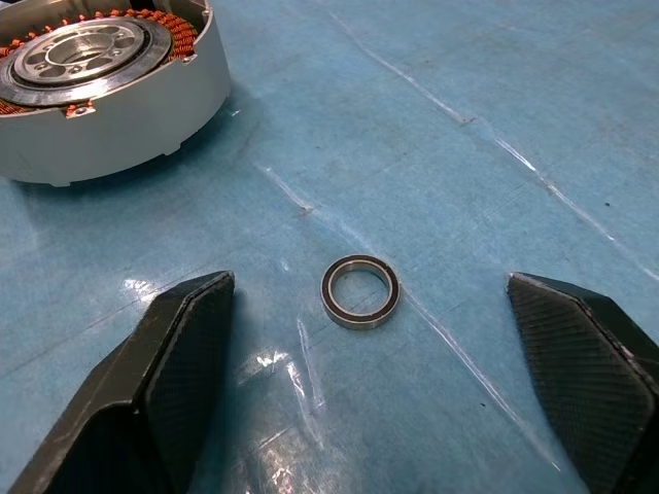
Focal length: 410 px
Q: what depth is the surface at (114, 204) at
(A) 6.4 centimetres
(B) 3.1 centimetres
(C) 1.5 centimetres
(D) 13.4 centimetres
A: (D) 13.4 centimetres
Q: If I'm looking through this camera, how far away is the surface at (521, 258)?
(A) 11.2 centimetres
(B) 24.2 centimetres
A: (A) 11.2 centimetres
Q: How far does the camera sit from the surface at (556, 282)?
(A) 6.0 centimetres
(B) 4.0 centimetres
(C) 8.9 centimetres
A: (C) 8.9 centimetres
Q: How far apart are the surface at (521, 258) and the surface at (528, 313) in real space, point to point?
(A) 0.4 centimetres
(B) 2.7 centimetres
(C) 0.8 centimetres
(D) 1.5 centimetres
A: (B) 2.7 centimetres
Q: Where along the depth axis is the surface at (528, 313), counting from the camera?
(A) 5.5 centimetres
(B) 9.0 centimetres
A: (B) 9.0 centimetres
